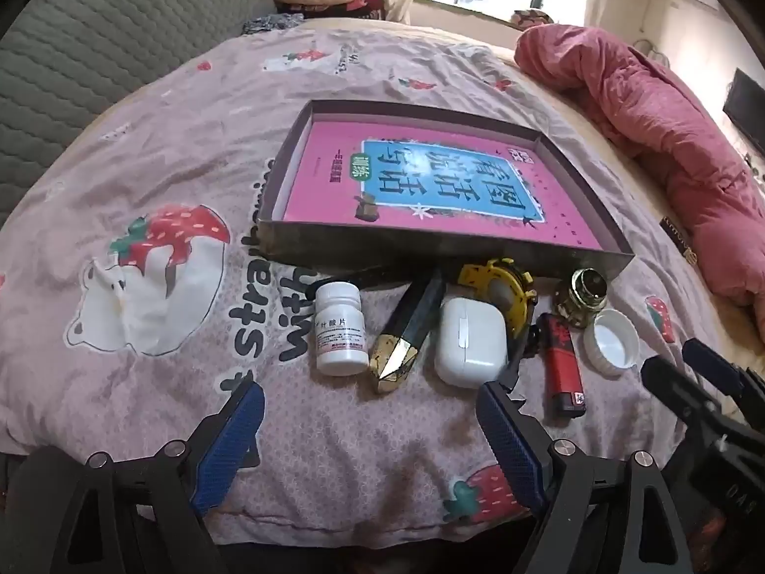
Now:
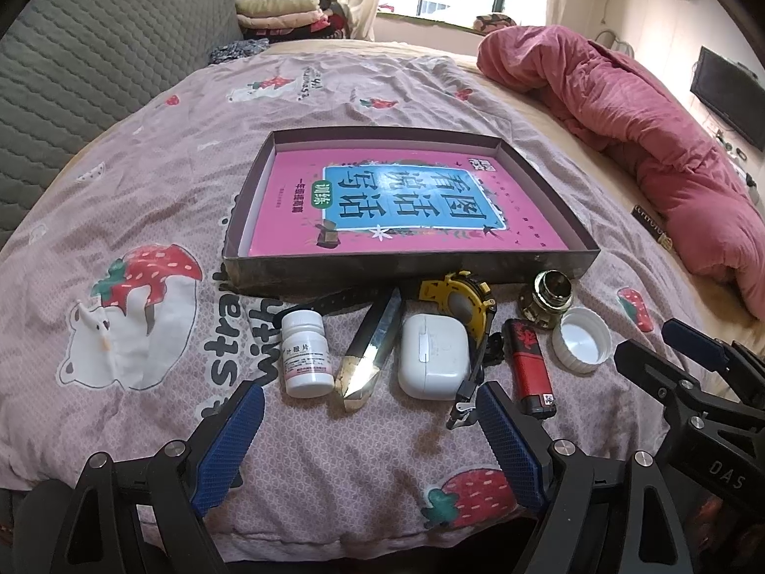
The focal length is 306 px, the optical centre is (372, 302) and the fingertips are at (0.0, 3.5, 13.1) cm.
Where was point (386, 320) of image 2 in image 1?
[426, 300]
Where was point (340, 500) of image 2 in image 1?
[363, 487]
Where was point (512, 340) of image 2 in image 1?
[547, 334]
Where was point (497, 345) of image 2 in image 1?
[534, 338]
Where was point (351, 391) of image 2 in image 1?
[387, 372]
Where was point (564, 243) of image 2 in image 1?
[599, 244]
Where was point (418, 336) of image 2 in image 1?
[457, 320]
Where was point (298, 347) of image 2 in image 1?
[334, 321]
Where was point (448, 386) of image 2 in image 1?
[485, 374]
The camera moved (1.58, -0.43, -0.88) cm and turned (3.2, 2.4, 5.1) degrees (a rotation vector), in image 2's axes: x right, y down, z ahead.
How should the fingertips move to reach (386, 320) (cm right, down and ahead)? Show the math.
In image 1: (426, 300)
Lens distortion: small
With the camera's turn undone = (426, 300) rotated by (-3.2, -2.4, -5.1) degrees = (413, 313)
Parallax in x = 413 − 386 = 27 px
Pixels from centre = 413 − 372 = 41 px
Depth = (focal length × move right − pixels from centre × move ahead) ÷ parallax = (306 × 1.58 − 41 × (-0.88)) ÷ 27 = (483.48 − (-36.08)) ÷ 27 = 519.56 ÷ 27 = 19.2 cm
Right of the camera = (x − centre x) × depth ÷ focal length = (386 − 372) × 19.2 ÷ 306 = 0.9 cm
Down from the camera = (y − centre y) × depth ÷ focal length = (320 − 302) × 19.2 ÷ 306 = 1.1 cm
Offset = (right, down, depth) − fingertips = (0.9, 1.1, 19.2) − (0.0, 3.5, 13.1) = (0.9, -2.4, 6.1) cm
Would closing now pinch that exact spot? no
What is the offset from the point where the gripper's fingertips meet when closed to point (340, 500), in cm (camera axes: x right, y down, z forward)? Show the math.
In image 1: (363, 487)
Lens distortion: too large to triangulate
Depth by eye ≈ 13.8 cm
Right of the camera ≈ -1.8 cm
Down from the camera ≈ 10.6 cm
Offset = (right, down, depth) − fingertips = (-1.8, 10.6, 13.8) − (0.0, 3.5, 13.1) = (-1.8, 7.1, 0.7) cm
Would closing now pinch that exact spot? no
